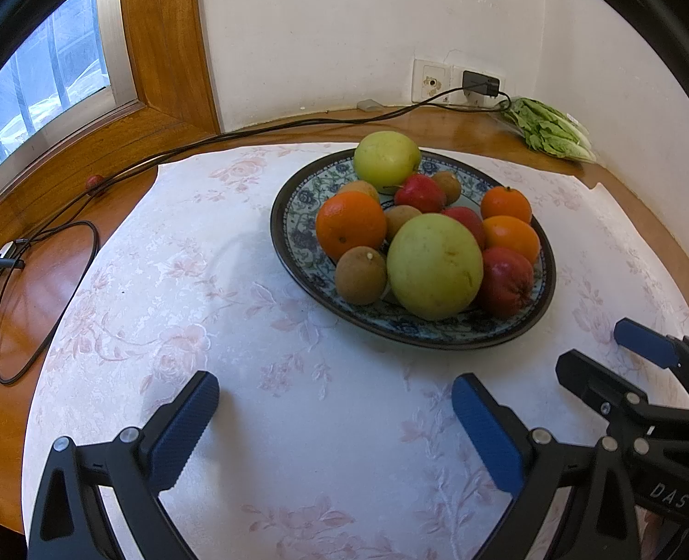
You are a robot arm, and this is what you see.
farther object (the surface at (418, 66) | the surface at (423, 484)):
the surface at (418, 66)
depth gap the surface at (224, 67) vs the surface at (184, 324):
14.9 centimeters
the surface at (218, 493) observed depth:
7.8 centimeters
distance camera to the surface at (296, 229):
16.0 centimeters
